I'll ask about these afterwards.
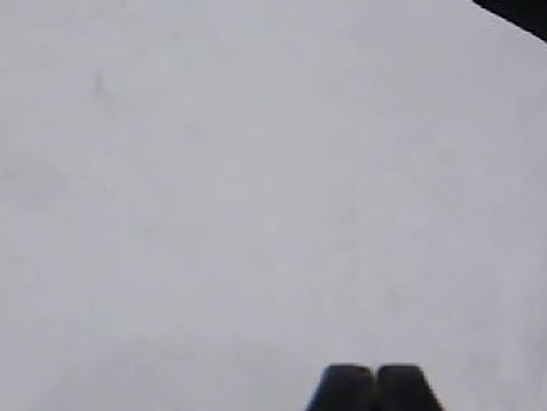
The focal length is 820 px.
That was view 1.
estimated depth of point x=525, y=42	51.5 centimetres
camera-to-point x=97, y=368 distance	25.2 centimetres
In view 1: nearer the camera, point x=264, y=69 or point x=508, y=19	Point x=264, y=69
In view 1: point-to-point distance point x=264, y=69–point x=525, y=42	21.2 centimetres
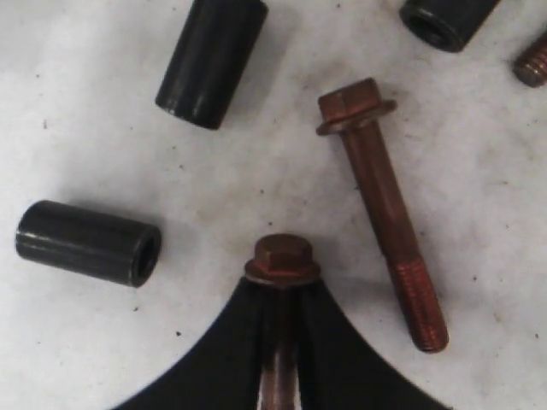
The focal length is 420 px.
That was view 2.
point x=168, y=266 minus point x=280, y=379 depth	2.1 centimetres
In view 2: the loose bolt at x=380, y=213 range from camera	10.9 centimetres
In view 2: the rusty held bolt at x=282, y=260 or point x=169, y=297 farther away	Point x=169, y=297
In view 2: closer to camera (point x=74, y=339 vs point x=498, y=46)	Point x=498, y=46
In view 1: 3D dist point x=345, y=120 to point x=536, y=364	14.1 centimetres
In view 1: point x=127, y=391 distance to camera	25.1 centimetres
